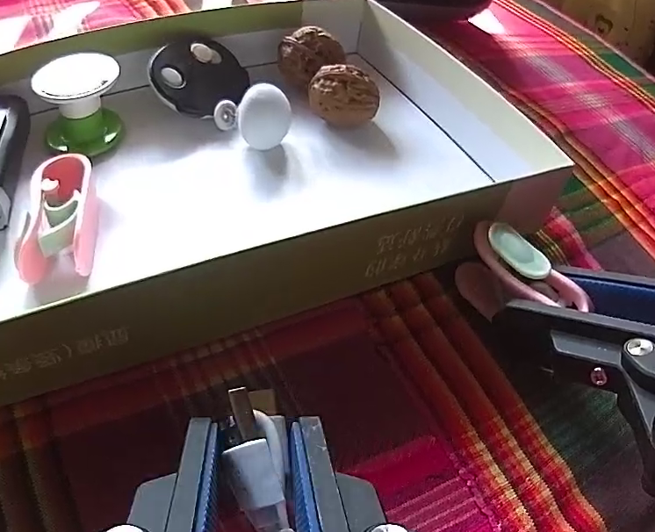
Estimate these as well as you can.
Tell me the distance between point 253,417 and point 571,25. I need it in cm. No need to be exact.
Straight line: 44 centimeters.
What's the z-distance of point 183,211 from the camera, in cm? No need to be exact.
Roughly 18 centimeters from the viewpoint.
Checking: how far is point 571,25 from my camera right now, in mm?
The depth is 402 millimeters.
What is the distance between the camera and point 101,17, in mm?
About 282 millimeters from the camera.
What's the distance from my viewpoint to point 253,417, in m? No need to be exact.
Close to 0.12 meters.
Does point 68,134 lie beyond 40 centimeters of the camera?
No.
